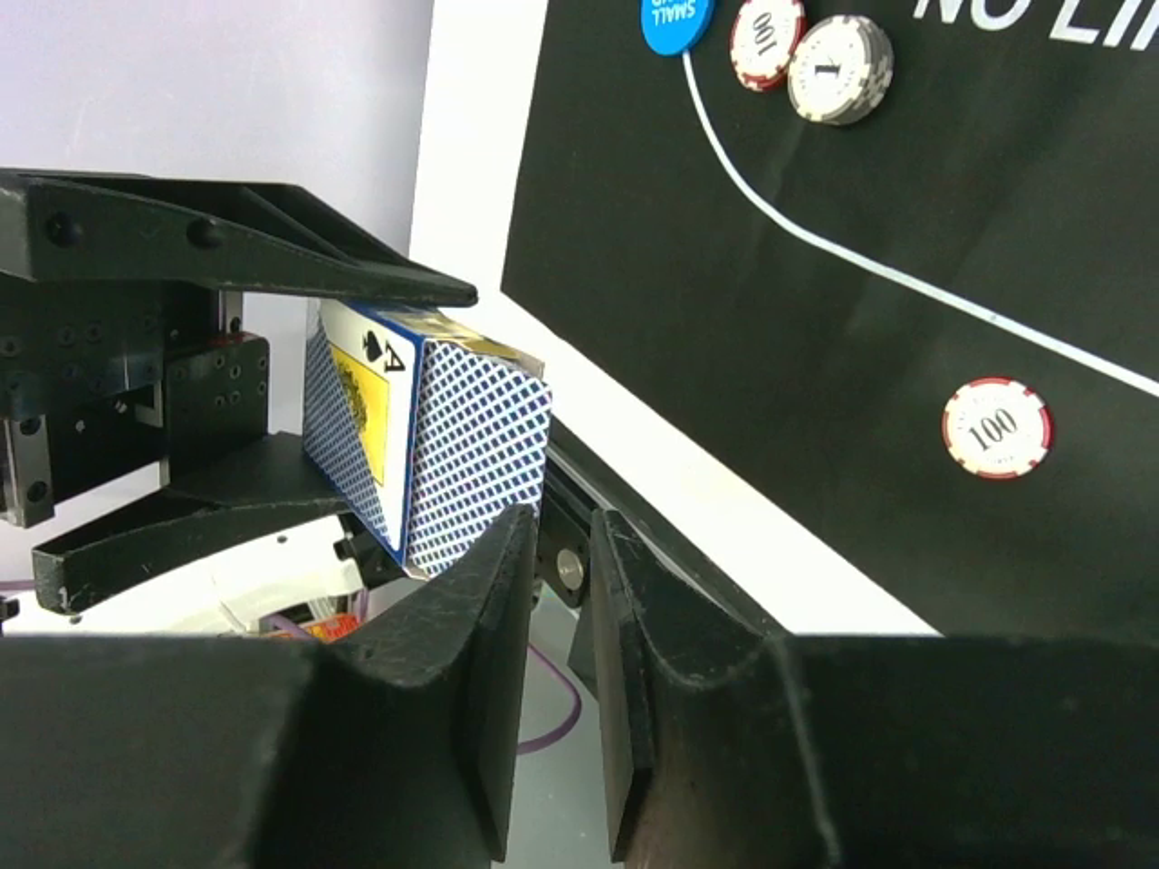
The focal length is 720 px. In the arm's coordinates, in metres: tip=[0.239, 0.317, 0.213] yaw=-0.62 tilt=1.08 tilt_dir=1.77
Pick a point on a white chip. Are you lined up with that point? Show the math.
White chip: pixel (996, 420)
Spot straight below the gripper: (1007, 413)
Gap right in the picture ≈ -0.003 m
Gap up in the picture ≈ -0.004 m
Picture right, in the arm's axes = (cos(yaw), sin(yaw)) = (cos(-0.62), sin(-0.62)) = (0.814, -0.581)
Picture up, in the arm's axes = (-sin(yaw), cos(yaw)) = (0.581, 0.814)
Move = gap right × picture right + gap up × picture up = -0.003 × (0.814, -0.581) + (-0.004) × (0.581, 0.814) = (-0.005, -0.002) m
Goal = tip + move = (0.239, 0.317) + (-0.005, -0.002) = (0.234, 0.315) m
Distance to move = √((-0.005)² + (-0.002)²) = 0.005 m
Lined up (within 0.02 m)? 0.005 < 0.02, so yes
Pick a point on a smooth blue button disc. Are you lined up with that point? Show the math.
Smooth blue button disc: pixel (674, 26)
Spot straight below the gripper: (1007, 413)
Gap right in the picture ≈ -0.185 m
Gap up in the picture ≈ 0.178 m
Picture right, in the arm's axes = (cos(yaw), sin(yaw)) = (cos(-0.62), sin(-0.62)) = (0.814, -0.581)
Picture up, in the arm's axes = (-sin(yaw), cos(yaw)) = (0.581, 0.814)
Move = gap right × picture right + gap up × picture up = -0.185 × (0.814, -0.581) + 0.178 × (0.581, 0.814) = (-0.047, 0.252) m
Goal = tip + move = (0.239, 0.317) + (-0.047, 0.252) = (0.192, 0.569) m
Distance to move = √((-0.047)² + 0.252²) = 0.256 m
Lined up (within 0.02 m)? 0.256 ≥ 0.02, so no
